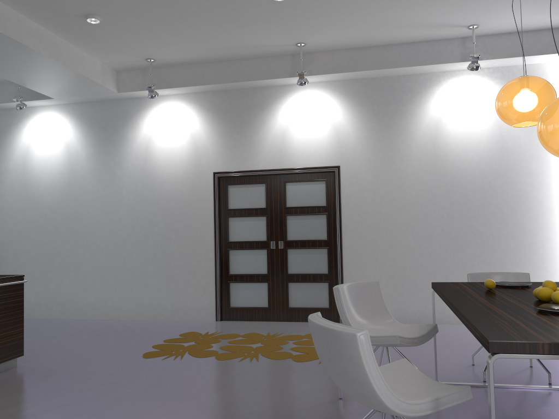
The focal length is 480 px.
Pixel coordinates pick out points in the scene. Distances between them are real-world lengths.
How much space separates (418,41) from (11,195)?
627 centimetres

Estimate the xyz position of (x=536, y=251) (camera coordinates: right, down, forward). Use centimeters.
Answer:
(311, 51, 587)

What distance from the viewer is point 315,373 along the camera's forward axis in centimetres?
410

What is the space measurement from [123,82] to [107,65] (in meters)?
0.33

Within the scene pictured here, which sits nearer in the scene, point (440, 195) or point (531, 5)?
point (531, 5)

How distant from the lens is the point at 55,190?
7.25 m

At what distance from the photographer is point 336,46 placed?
6.02 metres

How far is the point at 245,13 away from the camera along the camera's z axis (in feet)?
16.7

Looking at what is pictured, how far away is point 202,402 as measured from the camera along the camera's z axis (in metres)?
3.45

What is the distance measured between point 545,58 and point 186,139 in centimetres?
469

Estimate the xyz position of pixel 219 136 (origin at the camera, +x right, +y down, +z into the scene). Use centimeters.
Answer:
(-83, -103, 676)

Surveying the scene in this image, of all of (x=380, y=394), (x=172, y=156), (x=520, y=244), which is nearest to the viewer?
(x=380, y=394)

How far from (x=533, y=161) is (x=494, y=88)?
1026mm

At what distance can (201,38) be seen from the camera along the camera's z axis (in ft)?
18.7

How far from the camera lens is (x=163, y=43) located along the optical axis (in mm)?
5828

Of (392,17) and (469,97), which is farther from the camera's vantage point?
(469,97)

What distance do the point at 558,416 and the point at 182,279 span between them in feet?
16.0

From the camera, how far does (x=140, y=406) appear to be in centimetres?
340

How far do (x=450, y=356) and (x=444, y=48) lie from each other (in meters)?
3.63

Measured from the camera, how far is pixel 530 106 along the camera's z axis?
2.97m

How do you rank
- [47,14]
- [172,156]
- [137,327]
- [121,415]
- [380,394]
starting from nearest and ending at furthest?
1. [380,394]
2. [121,415]
3. [47,14]
4. [137,327]
5. [172,156]

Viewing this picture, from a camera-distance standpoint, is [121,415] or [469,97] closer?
[121,415]

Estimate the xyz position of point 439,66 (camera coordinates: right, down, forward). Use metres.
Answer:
(1.98, -1.77, 5.99)
